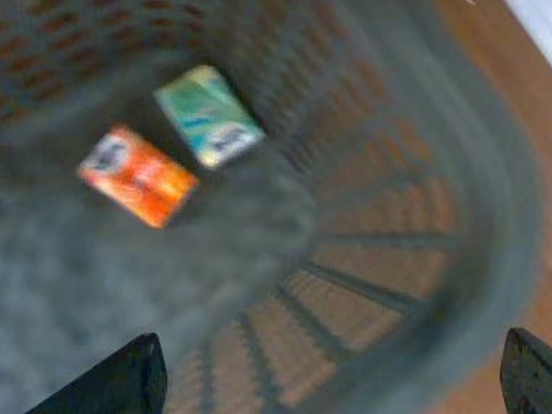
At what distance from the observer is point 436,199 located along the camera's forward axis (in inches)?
8.81

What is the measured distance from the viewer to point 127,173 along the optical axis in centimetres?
38.4

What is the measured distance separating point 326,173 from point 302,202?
6.5 centimetres

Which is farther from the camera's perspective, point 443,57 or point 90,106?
point 90,106

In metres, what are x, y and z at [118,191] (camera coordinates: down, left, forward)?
(-0.013, 0.121, 0.384)

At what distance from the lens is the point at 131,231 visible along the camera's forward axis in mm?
410

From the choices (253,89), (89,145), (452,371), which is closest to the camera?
(452,371)

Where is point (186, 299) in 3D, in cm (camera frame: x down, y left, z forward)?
(7.7, 7.3, 40.9)

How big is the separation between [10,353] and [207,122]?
0.768 feet

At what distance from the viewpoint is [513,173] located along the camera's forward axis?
0.567 ft

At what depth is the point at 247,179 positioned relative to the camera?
42.1 centimetres

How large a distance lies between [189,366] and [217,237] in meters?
0.105

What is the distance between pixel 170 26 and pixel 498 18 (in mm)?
362

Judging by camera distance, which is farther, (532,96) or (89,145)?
(532,96)

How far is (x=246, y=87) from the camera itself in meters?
0.400

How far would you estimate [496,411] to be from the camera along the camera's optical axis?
0.458 meters

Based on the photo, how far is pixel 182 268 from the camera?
1.347ft

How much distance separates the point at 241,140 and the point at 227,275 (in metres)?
0.115

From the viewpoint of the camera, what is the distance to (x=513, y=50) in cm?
49.8

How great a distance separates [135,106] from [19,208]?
0.122 metres

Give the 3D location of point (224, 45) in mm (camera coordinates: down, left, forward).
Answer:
(-130, 41, 383)

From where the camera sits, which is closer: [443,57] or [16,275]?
[443,57]

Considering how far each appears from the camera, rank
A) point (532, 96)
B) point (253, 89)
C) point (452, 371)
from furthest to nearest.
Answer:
point (532, 96) > point (253, 89) > point (452, 371)
